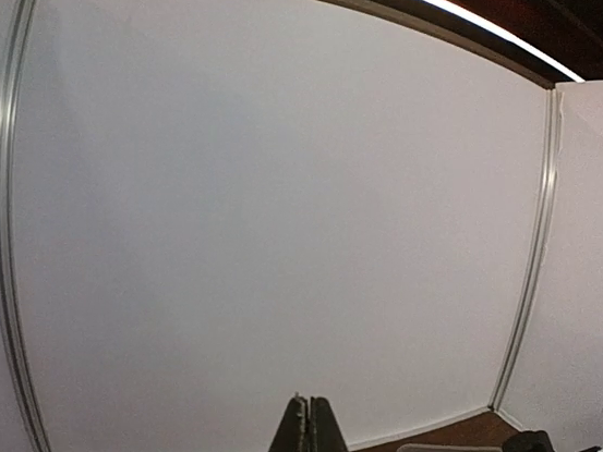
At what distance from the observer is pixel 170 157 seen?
0.56 meters

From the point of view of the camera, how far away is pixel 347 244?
682 mm

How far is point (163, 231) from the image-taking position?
57.0 cm

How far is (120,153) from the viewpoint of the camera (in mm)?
526

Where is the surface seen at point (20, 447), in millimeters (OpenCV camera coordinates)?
(-512, 402, 447)

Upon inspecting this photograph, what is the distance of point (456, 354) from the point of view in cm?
83.8

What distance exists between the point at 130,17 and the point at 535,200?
1024 mm

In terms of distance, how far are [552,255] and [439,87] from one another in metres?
0.56

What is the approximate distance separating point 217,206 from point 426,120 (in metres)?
0.44

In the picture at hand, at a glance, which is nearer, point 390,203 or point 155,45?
point 155,45

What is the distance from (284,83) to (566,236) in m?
0.80

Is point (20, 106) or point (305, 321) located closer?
point (20, 106)

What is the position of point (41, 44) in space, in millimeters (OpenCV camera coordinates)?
(-423, -295, 444)

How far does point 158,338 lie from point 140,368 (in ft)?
0.24

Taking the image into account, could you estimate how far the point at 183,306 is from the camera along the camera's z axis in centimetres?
59.9

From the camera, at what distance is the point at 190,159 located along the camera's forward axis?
565mm

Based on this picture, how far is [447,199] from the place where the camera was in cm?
74.5

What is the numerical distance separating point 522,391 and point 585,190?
59.4 cm

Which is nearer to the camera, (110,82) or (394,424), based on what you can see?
(110,82)

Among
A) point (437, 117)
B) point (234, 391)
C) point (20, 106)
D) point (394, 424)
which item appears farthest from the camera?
point (394, 424)

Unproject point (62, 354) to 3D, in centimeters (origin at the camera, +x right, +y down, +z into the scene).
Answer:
(-42.8, 23.1, 53.6)

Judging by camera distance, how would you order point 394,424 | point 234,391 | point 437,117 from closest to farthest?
point 234,391 < point 437,117 < point 394,424

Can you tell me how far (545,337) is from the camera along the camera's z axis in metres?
0.82
